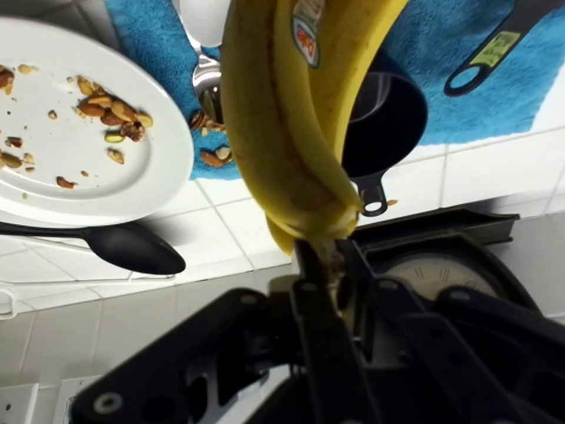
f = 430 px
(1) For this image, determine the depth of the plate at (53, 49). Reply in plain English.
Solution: Close to 25.1 centimeters.
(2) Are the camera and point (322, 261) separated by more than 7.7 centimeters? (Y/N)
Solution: Y
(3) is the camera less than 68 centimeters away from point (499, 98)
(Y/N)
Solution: Y
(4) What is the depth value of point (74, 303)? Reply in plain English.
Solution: 58.2 centimeters.
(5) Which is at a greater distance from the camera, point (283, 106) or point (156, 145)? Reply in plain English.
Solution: Point (156, 145), it's more distant.
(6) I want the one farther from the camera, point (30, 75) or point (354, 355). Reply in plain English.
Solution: Point (30, 75) sits farther back.
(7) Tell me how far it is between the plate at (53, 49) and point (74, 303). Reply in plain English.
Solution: Roughly 42.9 centimeters in a straight line.
